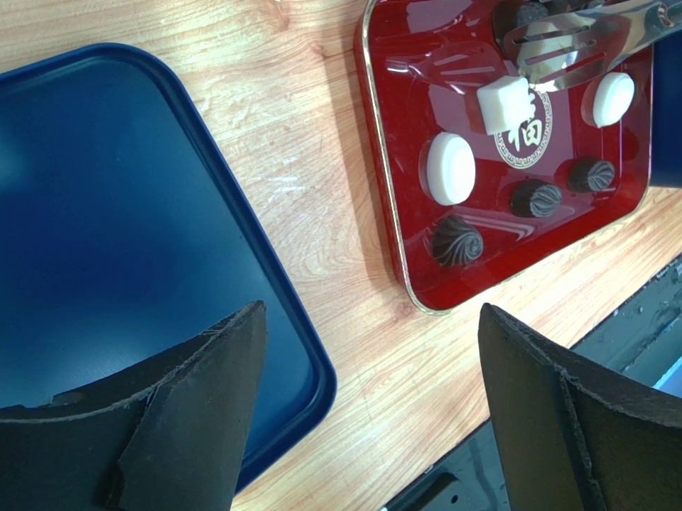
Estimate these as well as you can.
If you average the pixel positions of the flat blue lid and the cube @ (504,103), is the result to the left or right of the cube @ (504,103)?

Left.

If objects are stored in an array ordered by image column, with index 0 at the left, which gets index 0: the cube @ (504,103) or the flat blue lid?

The flat blue lid.

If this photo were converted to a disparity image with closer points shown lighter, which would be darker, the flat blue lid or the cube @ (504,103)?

The cube.

